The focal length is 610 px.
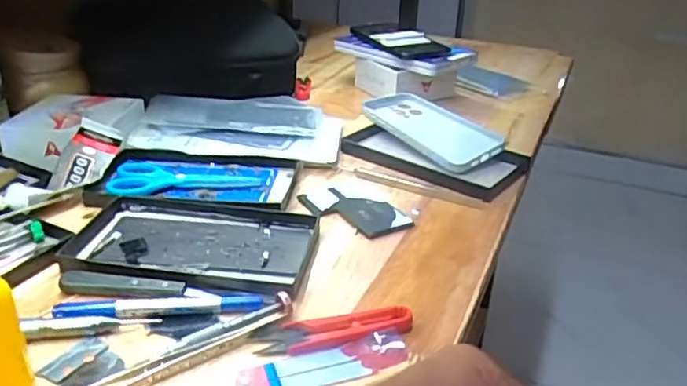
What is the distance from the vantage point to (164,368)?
1.153 ft

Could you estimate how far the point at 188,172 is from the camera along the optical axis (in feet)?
1.88

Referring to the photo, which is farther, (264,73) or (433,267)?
(264,73)

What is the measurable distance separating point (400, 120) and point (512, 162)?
0.434 ft

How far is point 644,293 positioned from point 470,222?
1.33m

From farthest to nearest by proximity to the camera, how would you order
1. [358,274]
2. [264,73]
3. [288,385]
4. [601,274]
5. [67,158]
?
[601,274] > [264,73] > [67,158] > [358,274] > [288,385]

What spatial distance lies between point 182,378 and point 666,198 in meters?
1.83

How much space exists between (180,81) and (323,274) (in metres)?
0.34

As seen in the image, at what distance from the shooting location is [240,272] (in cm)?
43.4

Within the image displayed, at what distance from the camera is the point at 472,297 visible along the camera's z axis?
431 mm

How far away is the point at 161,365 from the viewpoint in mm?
352

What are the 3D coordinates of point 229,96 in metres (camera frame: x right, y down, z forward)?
(-0.133, -0.113, 0.711)

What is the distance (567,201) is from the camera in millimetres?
1845

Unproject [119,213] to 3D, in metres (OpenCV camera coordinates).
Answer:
(-0.183, 0.017, 0.500)

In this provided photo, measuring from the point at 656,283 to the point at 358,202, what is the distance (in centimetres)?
140.5

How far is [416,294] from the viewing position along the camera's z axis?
432mm

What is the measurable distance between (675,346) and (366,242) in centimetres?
142.8

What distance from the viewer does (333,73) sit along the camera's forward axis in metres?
0.87

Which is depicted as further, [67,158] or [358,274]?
[67,158]

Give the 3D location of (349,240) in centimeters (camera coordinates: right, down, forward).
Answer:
(0.5, 3.8, 49.1)

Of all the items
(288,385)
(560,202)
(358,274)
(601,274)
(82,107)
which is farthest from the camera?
(560,202)

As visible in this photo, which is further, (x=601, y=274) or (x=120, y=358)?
(x=601, y=274)

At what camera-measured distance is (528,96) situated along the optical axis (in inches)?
32.05
